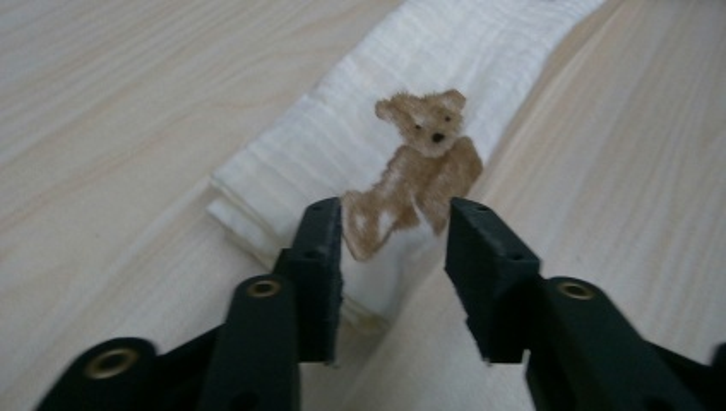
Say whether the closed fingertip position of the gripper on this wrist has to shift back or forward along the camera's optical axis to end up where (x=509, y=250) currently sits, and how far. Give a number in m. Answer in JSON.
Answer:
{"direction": "back", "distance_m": 0.038}

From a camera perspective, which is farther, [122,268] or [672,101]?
[672,101]

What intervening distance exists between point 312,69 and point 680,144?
0.580 ft

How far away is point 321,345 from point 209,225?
0.082 meters

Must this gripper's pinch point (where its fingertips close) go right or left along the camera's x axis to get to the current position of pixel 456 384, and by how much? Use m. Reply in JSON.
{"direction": "right", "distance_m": 0.021}

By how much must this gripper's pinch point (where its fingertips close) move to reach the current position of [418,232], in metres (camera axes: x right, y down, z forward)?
(0.010, 0.002, 0.017)

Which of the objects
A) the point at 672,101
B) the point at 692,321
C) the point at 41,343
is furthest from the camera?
the point at 672,101

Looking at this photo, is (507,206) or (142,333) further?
(507,206)

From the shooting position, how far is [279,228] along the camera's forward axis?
0.125 meters

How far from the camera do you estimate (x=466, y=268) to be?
3.48 inches

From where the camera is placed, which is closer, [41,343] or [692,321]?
[41,343]

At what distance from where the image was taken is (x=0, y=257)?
0.127 metres

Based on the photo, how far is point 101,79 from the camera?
0.162 m

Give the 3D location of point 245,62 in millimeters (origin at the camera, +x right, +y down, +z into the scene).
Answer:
(-55, -67, 173)

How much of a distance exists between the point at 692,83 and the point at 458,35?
12.5cm

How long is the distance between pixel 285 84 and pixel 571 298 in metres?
0.145

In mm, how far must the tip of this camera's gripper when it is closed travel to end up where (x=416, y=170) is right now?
41

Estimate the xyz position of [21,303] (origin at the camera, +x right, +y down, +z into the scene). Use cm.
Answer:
(-11.3, 3.2, 12.2)

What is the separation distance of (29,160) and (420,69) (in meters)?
0.167

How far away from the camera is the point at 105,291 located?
0.125 metres

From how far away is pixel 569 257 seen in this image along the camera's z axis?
144 mm

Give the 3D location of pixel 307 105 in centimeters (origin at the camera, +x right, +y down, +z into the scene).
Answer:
(-2.5, -4.4, 16.3)

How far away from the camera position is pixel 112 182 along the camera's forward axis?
0.142 metres

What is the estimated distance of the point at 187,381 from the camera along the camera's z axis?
0.200 feet

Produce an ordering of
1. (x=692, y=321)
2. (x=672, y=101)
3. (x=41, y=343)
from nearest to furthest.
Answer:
1. (x=41, y=343)
2. (x=692, y=321)
3. (x=672, y=101)

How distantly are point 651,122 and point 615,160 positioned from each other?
0.034m

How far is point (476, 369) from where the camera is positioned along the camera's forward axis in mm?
125
